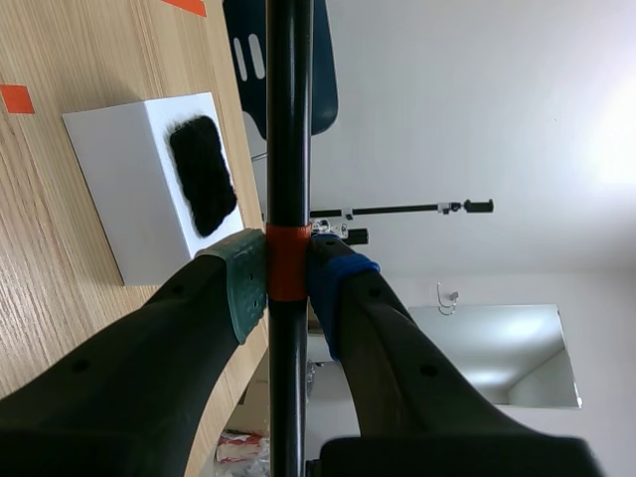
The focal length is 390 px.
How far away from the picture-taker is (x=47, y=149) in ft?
0.943

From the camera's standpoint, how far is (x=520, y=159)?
166.6 cm

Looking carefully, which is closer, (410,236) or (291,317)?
(291,317)

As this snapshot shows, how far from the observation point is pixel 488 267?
8.230ft

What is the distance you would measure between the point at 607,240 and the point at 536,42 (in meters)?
1.398

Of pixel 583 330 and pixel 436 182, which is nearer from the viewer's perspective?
pixel 436 182

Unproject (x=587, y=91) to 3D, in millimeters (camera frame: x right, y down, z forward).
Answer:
(952, -522, 1384)

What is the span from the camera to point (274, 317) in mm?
118

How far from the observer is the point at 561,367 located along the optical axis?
2.277m

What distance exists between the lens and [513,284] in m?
2.536

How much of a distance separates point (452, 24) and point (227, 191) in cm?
121.8

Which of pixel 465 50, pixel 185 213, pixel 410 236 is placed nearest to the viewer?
pixel 185 213

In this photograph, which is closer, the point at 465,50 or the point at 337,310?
the point at 337,310

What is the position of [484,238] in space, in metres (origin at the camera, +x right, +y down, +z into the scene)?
(0.921, 0.009, 2.227)

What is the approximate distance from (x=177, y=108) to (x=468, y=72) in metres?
1.316

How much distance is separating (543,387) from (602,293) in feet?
2.281

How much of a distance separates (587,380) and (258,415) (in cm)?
185.6

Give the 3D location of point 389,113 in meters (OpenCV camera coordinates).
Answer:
(0.258, -0.487, 1.542)

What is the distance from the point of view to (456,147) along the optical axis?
1648mm

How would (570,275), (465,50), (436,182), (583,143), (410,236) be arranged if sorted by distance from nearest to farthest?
(465,50)
(583,143)
(436,182)
(410,236)
(570,275)

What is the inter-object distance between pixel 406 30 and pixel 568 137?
810 mm

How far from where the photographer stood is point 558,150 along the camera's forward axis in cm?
161.1

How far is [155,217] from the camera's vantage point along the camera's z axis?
0.318 m
